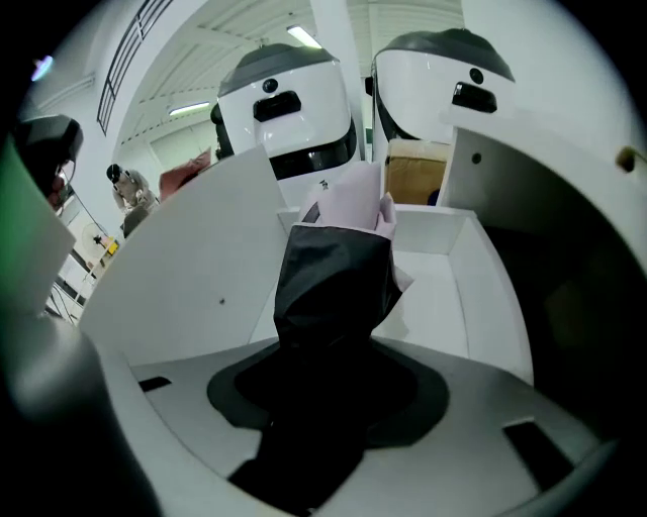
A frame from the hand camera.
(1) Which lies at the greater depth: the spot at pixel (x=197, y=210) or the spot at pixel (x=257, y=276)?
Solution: spot at pixel (x=257, y=276)
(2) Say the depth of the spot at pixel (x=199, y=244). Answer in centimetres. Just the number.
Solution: 12.8
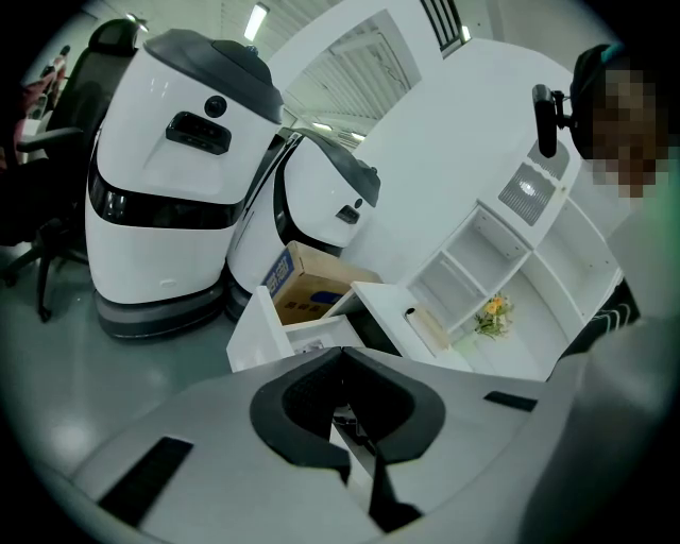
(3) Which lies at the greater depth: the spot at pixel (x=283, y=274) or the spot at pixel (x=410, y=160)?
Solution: spot at pixel (x=410, y=160)
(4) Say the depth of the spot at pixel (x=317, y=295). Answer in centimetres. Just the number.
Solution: 57.4
